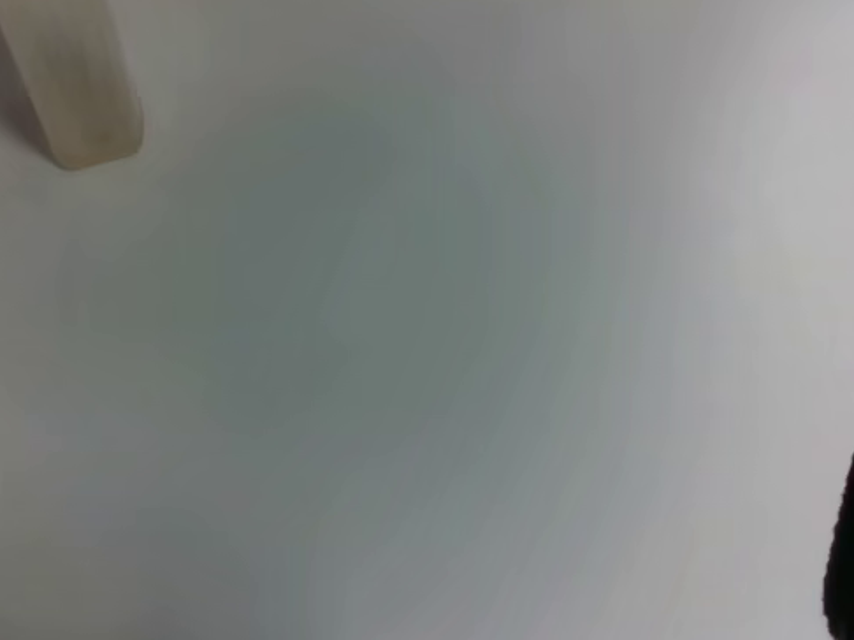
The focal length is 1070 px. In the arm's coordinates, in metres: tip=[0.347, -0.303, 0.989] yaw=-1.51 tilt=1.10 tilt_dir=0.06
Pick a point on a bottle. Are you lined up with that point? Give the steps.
Bottle: at (46, 29)
Spot straight below the gripper: below the image
Offset right in the image ~ -0.115 m
Offset up in the image ~ 0.293 m
Image right, in the arm's axes = (cos(yaw), sin(yaw)) = (cos(-1.51), sin(-1.51)) = (0.061, -0.998)
Image up, in the arm's axes = (-sin(yaw), cos(yaw)) = (0.998, 0.061)
Move = offset right * image right + offset up * image up = -0.115 * (0.061, -0.998) + 0.293 * (0.998, 0.061) = (0.285, 0.133) m
Goal = tip + move = (0.347, -0.303) + (0.285, 0.133) = (0.632, -0.170) m
Distance to move = sqrt(0.285**2 + 0.133**2) = 0.315 m
Lined up (within 0.02 m)? 0.315 >= 0.02, so no
